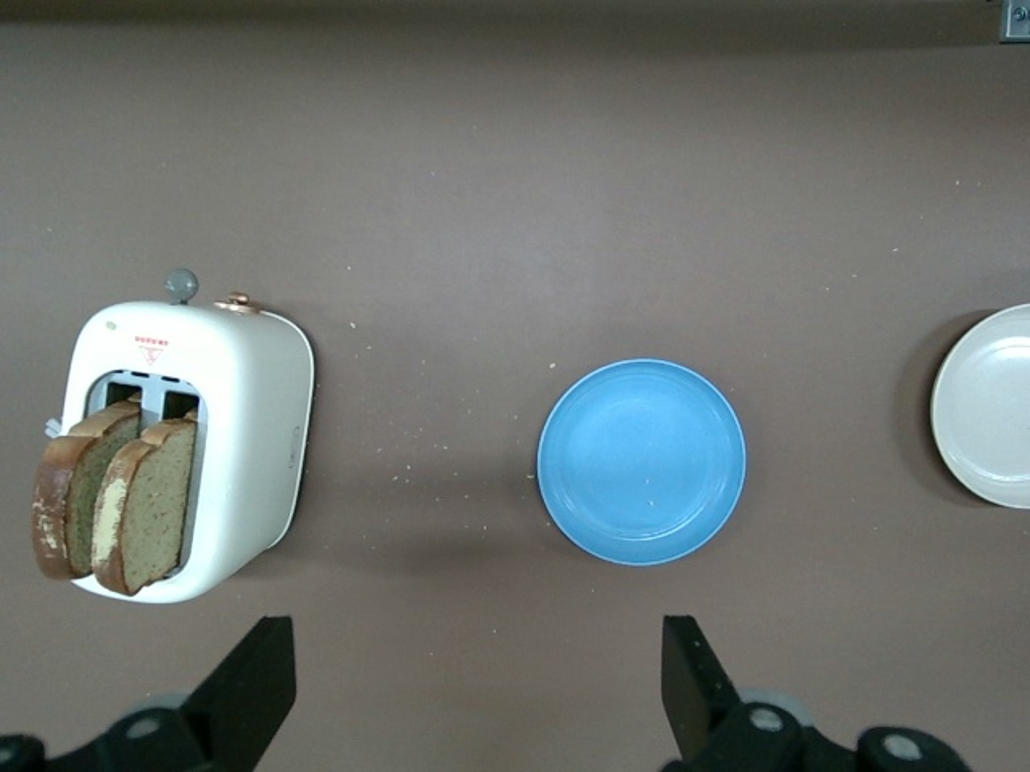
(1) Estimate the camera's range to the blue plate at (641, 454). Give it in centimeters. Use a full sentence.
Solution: The blue plate at (641, 454) appears at a camera distance of 60.8 centimeters.
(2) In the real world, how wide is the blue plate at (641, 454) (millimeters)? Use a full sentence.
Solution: The real-world width of the blue plate at (641, 454) is close to 198 millimeters.
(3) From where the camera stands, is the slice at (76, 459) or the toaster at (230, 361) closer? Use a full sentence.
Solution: For the slice at (76, 459) versus the toaster at (230, 361), closer to the camera is the slice.
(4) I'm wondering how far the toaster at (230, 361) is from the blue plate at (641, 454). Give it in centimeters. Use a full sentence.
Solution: The 3D distance between the blue plate at (641, 454) and the toaster at (230, 361) comes to 37.3 centimeters.
